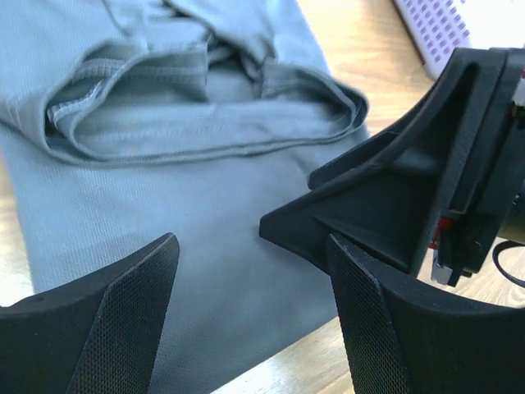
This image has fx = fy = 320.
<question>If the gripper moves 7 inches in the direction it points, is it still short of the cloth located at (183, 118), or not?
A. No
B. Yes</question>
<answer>A.</answer>
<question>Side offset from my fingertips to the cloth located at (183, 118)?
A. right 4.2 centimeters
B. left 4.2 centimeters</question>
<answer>B.</answer>
